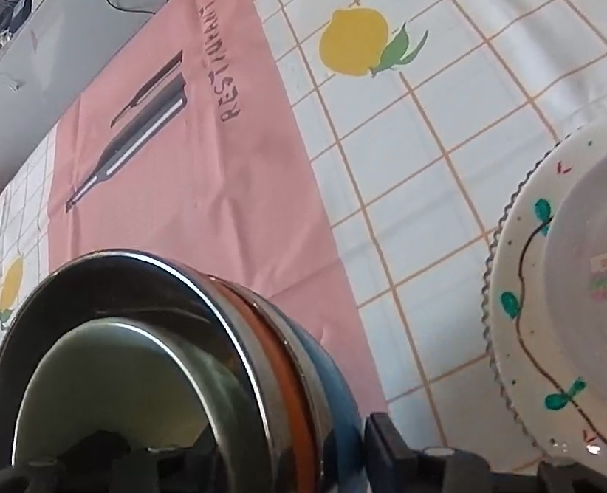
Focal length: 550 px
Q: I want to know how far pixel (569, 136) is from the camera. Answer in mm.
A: 196 millimeters
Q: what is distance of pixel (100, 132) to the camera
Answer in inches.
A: 19.7 inches
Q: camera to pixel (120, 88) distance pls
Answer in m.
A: 0.513 meters
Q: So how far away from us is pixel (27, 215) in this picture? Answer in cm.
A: 56.8 centimeters
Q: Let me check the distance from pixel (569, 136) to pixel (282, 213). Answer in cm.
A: 16.3 centimeters
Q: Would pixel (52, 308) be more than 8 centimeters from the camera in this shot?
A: yes
